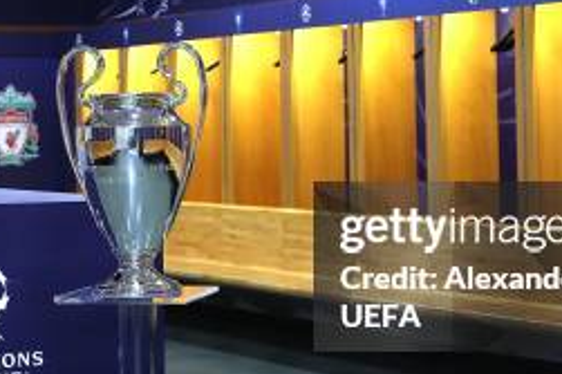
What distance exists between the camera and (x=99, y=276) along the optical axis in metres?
5.79

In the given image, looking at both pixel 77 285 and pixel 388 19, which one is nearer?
pixel 77 285

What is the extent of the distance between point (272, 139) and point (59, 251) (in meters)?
5.43

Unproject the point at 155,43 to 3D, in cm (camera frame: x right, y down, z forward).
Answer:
(-88, -100, 1212)

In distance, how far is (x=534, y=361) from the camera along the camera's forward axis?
9078mm

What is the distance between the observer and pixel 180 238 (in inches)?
465

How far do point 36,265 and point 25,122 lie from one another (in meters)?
7.69

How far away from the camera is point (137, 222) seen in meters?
4.00

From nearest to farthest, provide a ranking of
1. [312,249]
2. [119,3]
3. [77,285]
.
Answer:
[77,285], [312,249], [119,3]

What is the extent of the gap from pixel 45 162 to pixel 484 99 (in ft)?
16.5

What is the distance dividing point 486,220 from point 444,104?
31.4 inches

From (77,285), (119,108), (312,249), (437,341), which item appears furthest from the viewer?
(312,249)

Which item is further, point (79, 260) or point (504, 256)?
point (504, 256)

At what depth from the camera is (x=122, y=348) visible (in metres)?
4.22

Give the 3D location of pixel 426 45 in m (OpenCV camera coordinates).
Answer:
(0.79, -0.77, 9.47)

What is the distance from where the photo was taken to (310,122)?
34.7ft

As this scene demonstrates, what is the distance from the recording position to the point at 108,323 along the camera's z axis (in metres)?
5.85

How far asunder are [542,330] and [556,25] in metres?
1.68

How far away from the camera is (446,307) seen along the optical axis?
344 inches

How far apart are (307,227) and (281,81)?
954 millimetres

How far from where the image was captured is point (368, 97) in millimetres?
10019

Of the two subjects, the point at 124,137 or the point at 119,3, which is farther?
the point at 119,3

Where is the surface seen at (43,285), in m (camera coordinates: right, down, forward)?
(-0.78, 0.32, 5.70)
